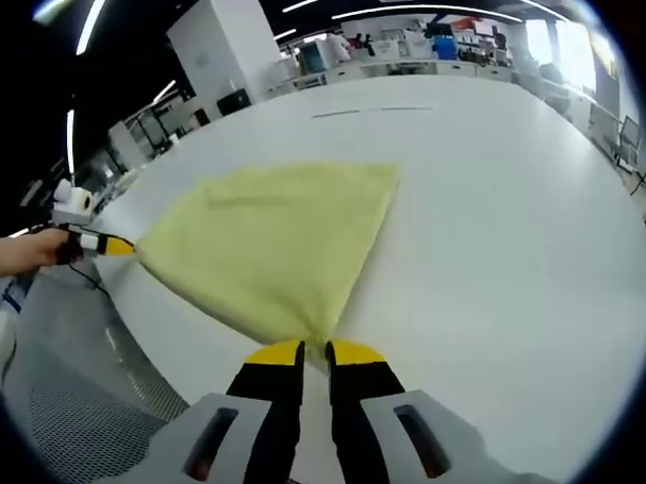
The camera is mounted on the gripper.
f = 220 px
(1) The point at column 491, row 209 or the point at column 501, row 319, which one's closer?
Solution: the point at column 501, row 319
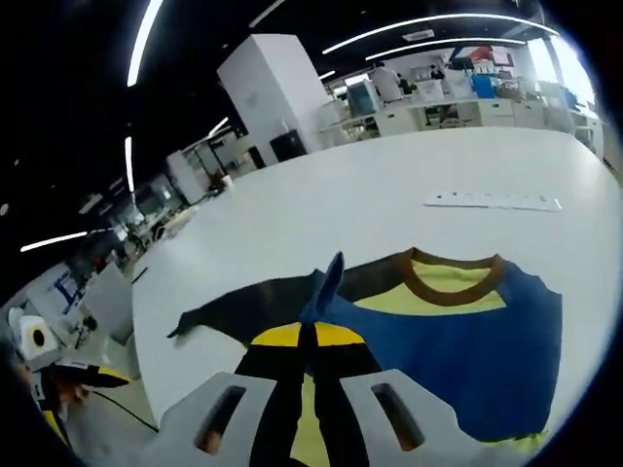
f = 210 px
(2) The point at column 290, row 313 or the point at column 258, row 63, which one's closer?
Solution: the point at column 290, row 313
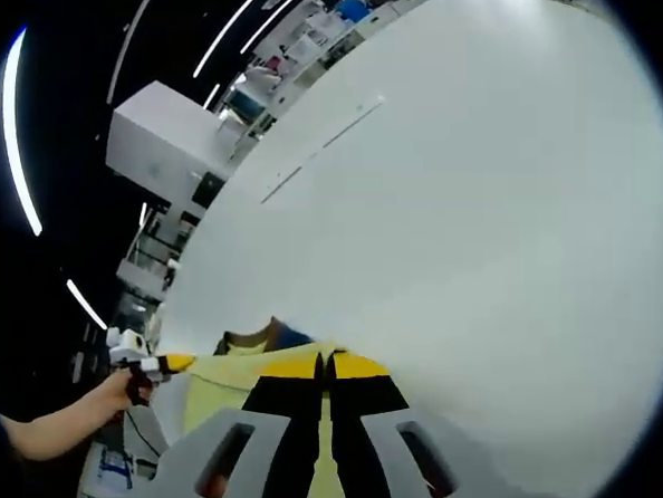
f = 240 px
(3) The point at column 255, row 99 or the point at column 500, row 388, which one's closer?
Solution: the point at column 500, row 388
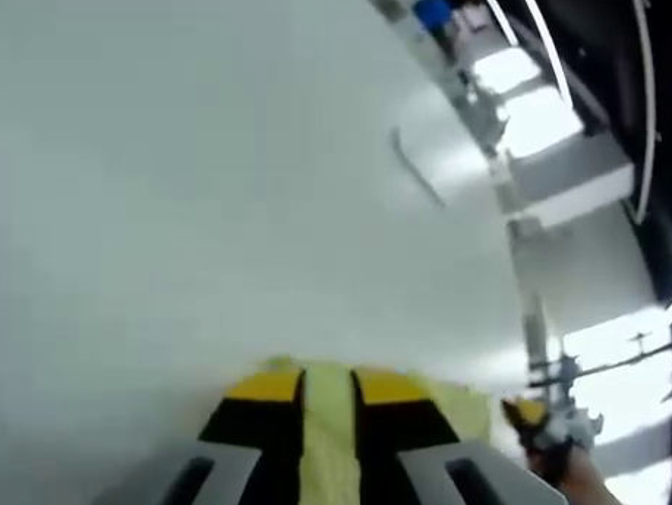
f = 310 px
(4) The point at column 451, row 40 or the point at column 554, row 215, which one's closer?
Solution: the point at column 451, row 40
